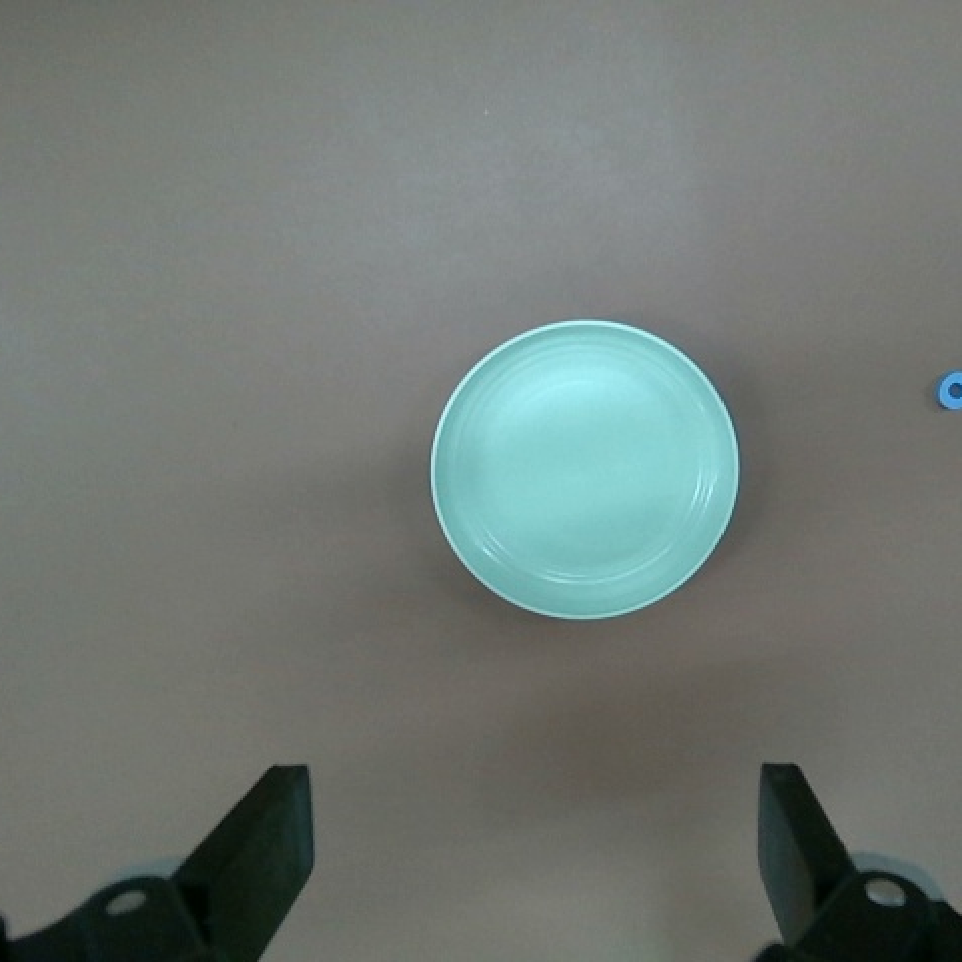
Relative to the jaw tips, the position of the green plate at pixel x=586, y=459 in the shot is higher.
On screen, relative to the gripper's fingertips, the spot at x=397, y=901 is lower.
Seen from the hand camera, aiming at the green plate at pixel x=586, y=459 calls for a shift up.
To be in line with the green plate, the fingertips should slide 1.0 centimeters to the right.
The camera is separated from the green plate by 51.9 centimeters.
